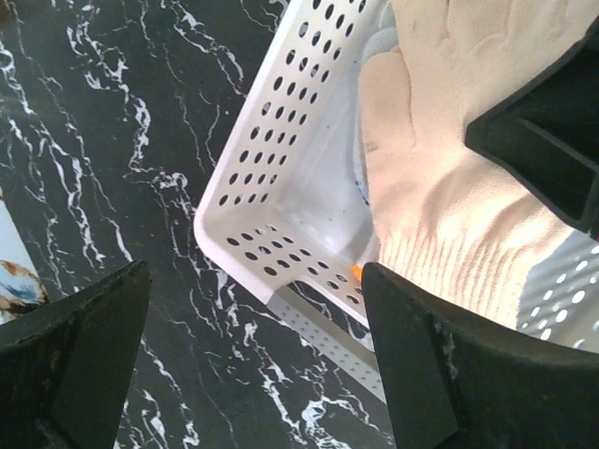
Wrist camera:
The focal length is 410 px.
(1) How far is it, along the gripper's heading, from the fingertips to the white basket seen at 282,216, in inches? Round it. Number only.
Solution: 4
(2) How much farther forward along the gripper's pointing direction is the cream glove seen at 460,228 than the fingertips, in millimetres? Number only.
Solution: 48
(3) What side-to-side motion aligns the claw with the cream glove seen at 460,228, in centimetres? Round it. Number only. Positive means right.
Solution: 10
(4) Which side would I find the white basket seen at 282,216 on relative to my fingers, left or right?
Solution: right
